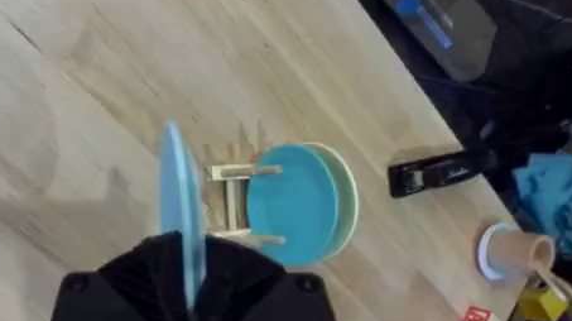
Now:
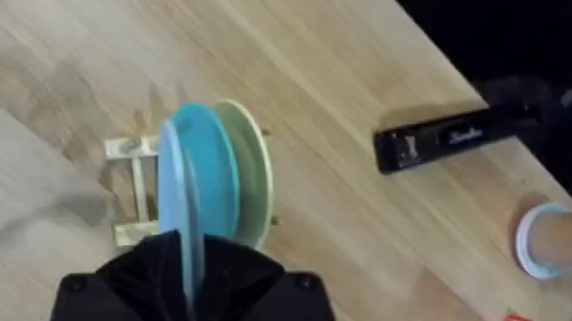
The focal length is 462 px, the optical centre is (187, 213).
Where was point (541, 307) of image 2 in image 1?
[492, 300]
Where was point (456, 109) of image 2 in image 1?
[443, 150]
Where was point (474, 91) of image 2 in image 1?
[455, 137]
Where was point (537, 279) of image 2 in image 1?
[490, 280]
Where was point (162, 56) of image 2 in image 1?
[248, 101]
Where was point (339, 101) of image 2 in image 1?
[365, 141]
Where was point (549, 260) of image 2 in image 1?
[499, 266]
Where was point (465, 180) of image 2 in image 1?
[446, 203]
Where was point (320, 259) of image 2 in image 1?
[348, 261]
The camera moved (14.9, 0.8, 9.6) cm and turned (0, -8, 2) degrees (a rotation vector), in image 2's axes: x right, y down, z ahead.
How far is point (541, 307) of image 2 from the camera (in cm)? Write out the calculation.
Same point in image 1: (492, 300)
Lens distortion: small
Corrected for the turn = (492, 300) rotated by (0, 8, -2) degrees = (598, 297)
Shift in x = 598 − 541 = 57 px
Pixels from centre = 598 − 187 = 411 px
Depth = (focal length × move right − pixels from centre × move ahead) ÷ shift = (462 × 14.9 − 411 × 9.6) ÷ 57 = (6883.8 − 3945.6) ÷ 57 = 2938.2 ÷ 57 = 51.5 cm
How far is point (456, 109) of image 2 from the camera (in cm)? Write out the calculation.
Same point in image 1: (443, 150)
Lens distortion: small
Corrected for the turn = (443, 150) rotated by (0, 8, -2) degrees = (532, 133)
Shift in x = 532 − 456 = 76 px
Pixels from centre = 532 − 187 = 345 px
Depth = (focal length × move right − pixels from centre × move ahead) ÷ shift = (462 × 14.9 − 345 × 9.6) ÷ 76 = (6883.8 − 3312) ÷ 76 = 3571.8 ÷ 76 = 47.0 cm
